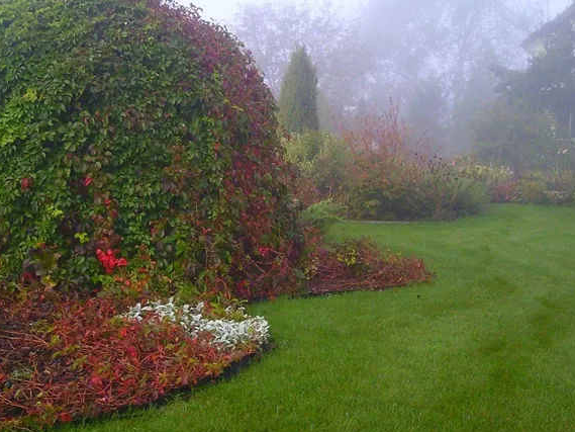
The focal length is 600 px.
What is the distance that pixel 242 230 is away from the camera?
526 centimetres

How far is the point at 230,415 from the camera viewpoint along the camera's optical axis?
10.1ft

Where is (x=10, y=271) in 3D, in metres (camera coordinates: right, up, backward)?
(-2.07, -0.41, -4.43)

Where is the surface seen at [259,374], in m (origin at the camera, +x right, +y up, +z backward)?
(-0.17, -0.94, -3.60)

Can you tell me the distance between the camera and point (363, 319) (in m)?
4.81

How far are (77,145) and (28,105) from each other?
49 centimetres

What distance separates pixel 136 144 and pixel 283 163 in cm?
169

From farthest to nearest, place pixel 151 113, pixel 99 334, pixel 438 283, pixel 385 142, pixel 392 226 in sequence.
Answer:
pixel 385 142 > pixel 392 226 > pixel 438 283 > pixel 151 113 > pixel 99 334

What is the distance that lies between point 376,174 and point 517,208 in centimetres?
405

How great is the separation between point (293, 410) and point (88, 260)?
2.20 m

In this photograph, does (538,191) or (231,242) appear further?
(538,191)

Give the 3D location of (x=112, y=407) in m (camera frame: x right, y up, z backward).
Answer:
(-0.87, -0.95, -3.00)

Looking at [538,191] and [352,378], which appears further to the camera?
[538,191]

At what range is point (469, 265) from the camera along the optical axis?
7.10 m

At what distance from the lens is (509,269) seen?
7.02 metres

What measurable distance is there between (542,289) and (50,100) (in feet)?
16.2

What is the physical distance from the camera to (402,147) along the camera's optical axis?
44.2ft

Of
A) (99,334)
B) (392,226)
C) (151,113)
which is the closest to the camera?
(99,334)

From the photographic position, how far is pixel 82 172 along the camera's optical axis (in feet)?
15.2

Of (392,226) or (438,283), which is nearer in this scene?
(438,283)

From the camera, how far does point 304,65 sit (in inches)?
611

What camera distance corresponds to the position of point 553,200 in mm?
14485

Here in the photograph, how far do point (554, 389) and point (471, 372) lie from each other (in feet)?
1.55
